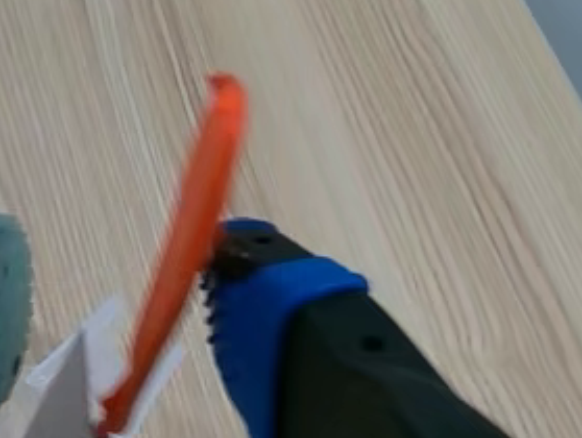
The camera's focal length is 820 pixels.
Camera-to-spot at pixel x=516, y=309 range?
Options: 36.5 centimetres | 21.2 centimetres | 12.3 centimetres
36.5 centimetres
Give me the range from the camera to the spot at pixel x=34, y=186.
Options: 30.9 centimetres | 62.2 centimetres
30.9 centimetres
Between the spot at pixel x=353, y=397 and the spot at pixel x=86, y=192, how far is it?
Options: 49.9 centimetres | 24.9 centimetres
24.9 centimetres
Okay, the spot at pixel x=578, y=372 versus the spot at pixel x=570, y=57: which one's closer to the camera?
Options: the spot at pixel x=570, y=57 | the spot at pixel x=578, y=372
the spot at pixel x=578, y=372
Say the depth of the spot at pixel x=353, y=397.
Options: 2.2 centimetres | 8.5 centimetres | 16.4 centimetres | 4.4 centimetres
8.5 centimetres
